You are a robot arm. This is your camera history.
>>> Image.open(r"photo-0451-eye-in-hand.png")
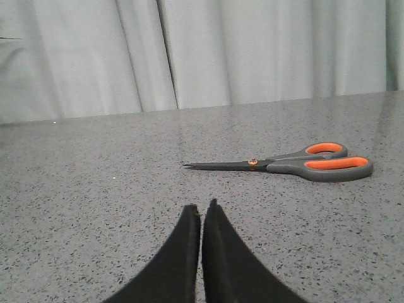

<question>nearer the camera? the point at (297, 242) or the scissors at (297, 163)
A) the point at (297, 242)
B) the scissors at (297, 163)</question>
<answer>A)</answer>
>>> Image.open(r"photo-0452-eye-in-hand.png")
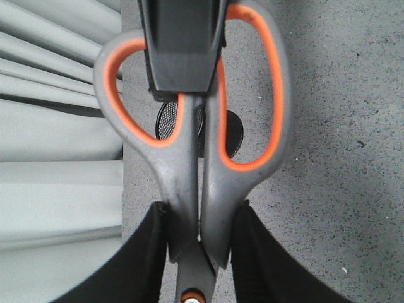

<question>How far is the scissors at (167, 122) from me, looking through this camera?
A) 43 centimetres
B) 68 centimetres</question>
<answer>A)</answer>
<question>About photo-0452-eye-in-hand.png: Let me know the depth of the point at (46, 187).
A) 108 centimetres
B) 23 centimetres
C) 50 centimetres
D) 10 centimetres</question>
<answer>C)</answer>
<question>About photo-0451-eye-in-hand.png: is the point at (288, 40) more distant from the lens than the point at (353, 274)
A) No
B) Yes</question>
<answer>B)</answer>
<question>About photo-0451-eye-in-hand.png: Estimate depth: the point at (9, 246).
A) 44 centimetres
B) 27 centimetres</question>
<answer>B)</answer>
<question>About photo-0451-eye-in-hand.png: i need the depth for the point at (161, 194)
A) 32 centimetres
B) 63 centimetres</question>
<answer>A)</answer>
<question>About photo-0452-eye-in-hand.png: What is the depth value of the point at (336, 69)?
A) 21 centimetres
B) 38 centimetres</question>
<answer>B)</answer>
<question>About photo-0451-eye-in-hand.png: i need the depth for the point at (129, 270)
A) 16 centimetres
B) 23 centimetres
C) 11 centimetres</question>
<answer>B)</answer>
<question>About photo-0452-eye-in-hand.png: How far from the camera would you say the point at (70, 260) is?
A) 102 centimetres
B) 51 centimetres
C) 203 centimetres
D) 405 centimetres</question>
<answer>B)</answer>
